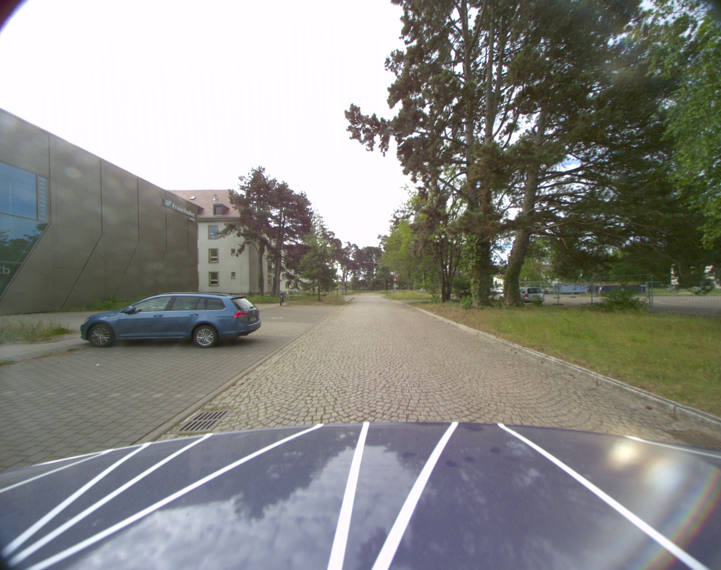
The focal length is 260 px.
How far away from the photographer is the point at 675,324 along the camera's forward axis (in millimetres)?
8461

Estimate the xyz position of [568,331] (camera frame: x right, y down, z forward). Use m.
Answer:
(5.94, 1.34, 7.28)

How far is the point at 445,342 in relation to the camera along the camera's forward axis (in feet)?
26.3

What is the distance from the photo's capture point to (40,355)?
663cm

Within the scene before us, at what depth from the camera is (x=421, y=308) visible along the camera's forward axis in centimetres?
1893

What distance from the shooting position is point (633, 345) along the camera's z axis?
5628 mm

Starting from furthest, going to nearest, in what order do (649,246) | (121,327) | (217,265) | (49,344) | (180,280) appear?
(217,265) → (180,280) → (649,246) → (49,344) → (121,327)

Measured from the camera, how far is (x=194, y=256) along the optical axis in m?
26.9

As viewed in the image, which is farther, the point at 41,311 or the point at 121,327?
the point at 41,311

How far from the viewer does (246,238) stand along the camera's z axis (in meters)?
31.8

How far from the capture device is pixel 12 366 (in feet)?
18.8

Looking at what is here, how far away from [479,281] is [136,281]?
78.4ft

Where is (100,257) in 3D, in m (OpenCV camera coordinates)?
(-16.84, -1.75, 17.49)

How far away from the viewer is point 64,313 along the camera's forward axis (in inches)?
589

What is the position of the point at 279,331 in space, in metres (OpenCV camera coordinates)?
(-3.29, 1.91, 10.78)

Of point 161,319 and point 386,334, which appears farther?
point 386,334

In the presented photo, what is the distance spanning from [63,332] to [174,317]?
513cm

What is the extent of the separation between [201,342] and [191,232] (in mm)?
23849

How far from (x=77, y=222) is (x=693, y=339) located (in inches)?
1098

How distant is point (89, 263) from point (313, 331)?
1632 centimetres

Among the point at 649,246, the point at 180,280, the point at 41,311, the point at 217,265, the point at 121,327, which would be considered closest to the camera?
the point at 121,327

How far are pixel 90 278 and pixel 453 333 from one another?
2165 centimetres

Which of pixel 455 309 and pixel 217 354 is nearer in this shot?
pixel 217 354
